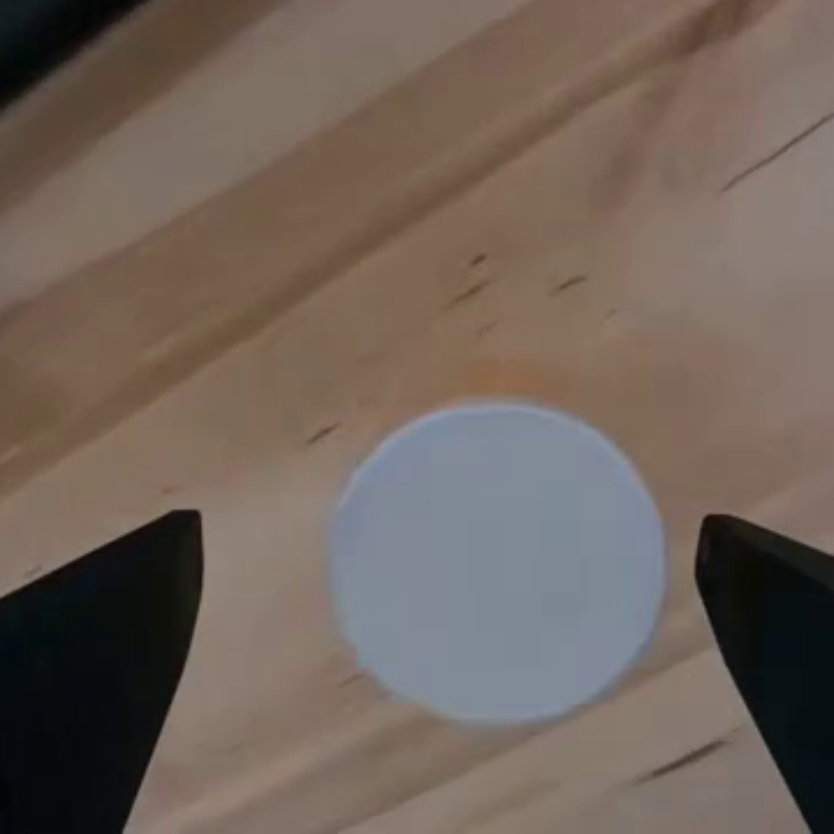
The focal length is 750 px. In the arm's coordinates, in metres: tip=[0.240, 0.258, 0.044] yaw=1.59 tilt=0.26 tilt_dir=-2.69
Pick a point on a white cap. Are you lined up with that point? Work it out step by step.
White cap: at (499, 559)
Going straight down, the gripper lands at: (467, 554)
Offset right in the picture ≈ 0.004 m
Offset up in the picture ≈ 0.003 m
Picture right, in the arm's axes = (cos(yaw), sin(yaw)) = (cos(1.59), sin(1.59)) = (-0.019, 1.000)
Picture up, in the arm's axes = (-sin(yaw), cos(yaw)) = (-1.000, -0.019)
Move = offset right × picture right + offset up × picture up = 0.004 × (-0.019, 1.000) + 0.003 × (-1.000, -0.019) = (-0.003, 0.004) m
Target = tip + move = (0.240, 0.258) + (-0.003, 0.004) = (0.237, 0.262) m
Length of the move = √((-0.003)² + 0.004²) = 0.005 m
Lined up (within 0.02 m)? 0.005 < 0.02, so yes
